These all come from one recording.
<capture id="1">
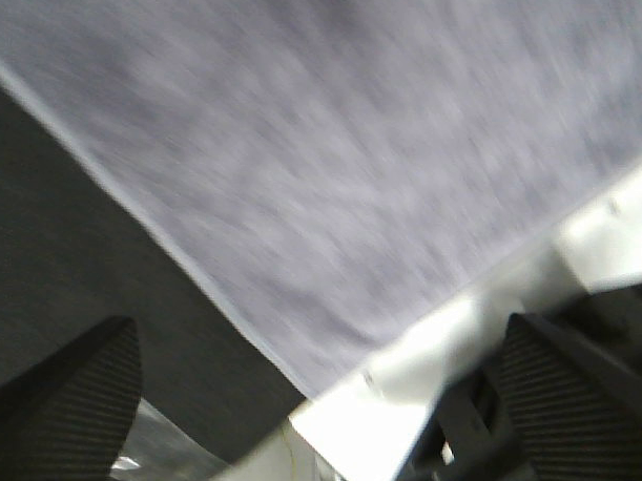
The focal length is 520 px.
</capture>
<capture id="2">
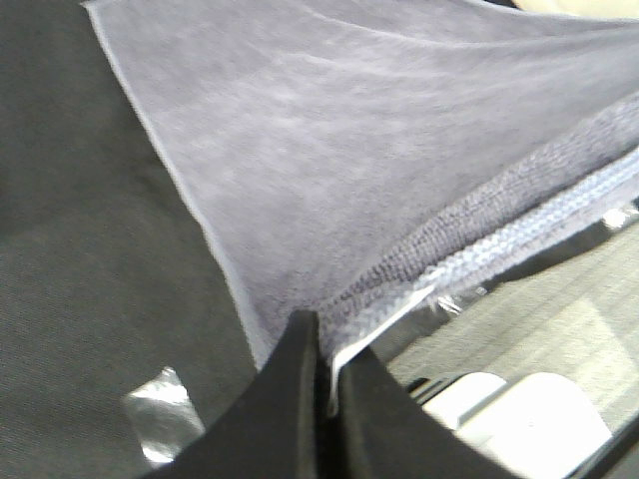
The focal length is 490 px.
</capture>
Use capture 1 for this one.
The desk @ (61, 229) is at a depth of 8.4 in.
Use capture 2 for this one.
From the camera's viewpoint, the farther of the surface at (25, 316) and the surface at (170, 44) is the surface at (170, 44).
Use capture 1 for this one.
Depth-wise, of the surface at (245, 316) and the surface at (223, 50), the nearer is the surface at (223, 50).
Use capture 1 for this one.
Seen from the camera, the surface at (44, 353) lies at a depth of 9.5 in.
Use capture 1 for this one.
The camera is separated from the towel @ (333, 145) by 8.6 in.
